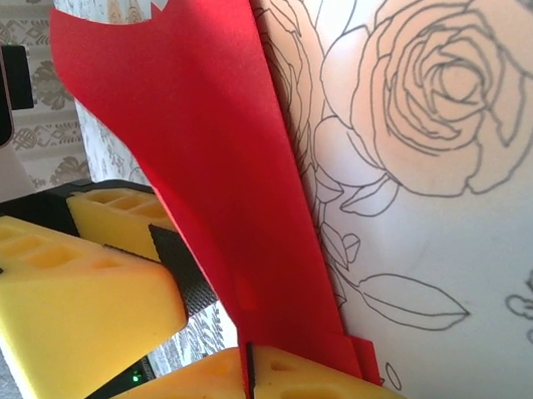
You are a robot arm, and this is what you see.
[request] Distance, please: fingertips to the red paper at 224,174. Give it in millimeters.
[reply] 45
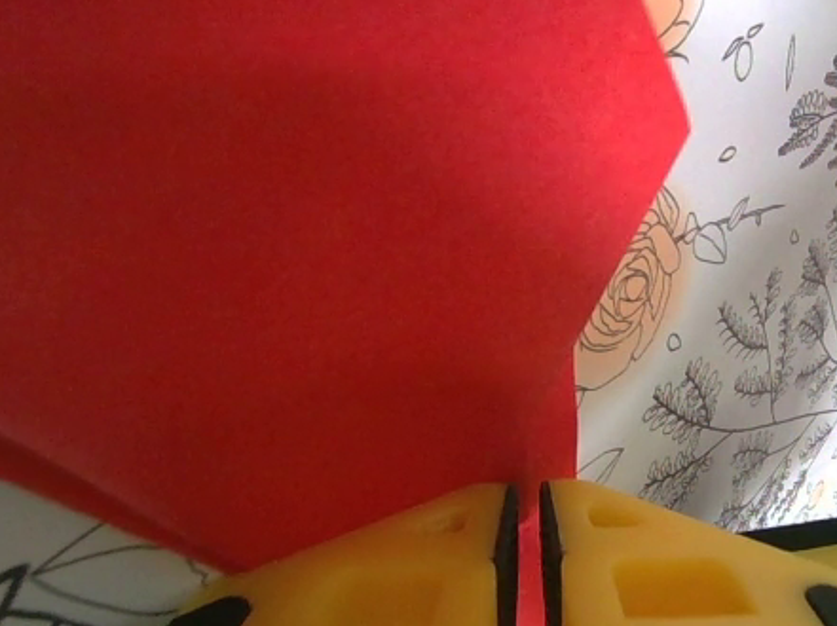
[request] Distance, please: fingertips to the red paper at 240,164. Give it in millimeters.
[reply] 59
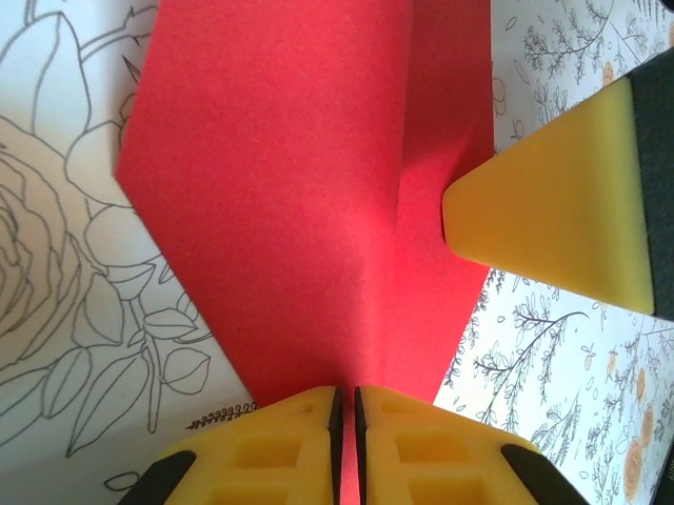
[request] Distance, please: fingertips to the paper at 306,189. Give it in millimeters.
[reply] 49
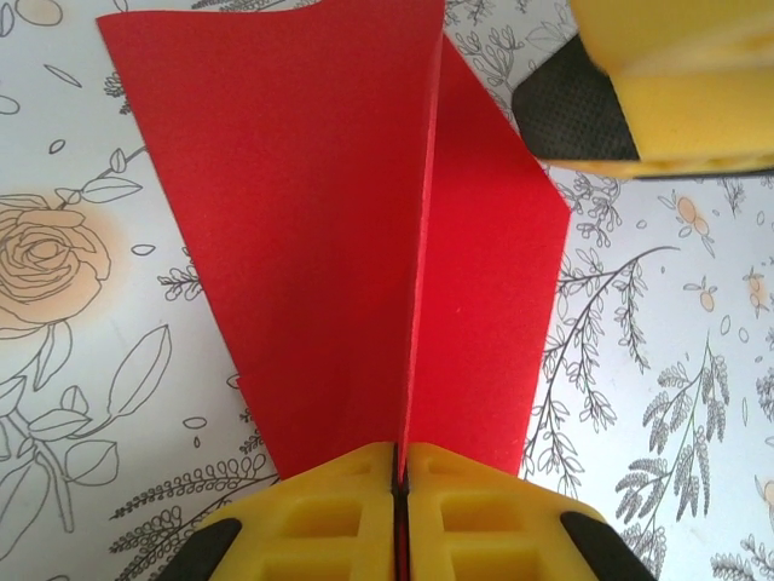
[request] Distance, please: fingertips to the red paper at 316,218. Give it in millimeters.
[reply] 65
